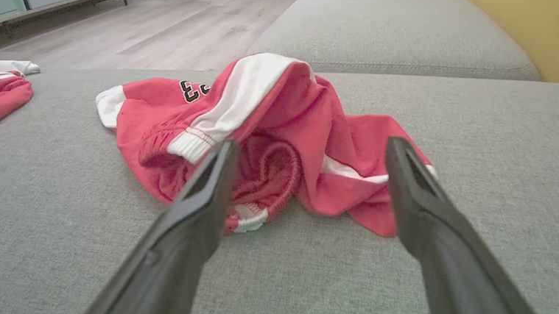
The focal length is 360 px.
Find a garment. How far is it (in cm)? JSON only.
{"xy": [267, 106], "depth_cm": 20.7}
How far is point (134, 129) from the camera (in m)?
0.295
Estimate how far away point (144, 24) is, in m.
2.342
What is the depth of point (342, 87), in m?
0.433
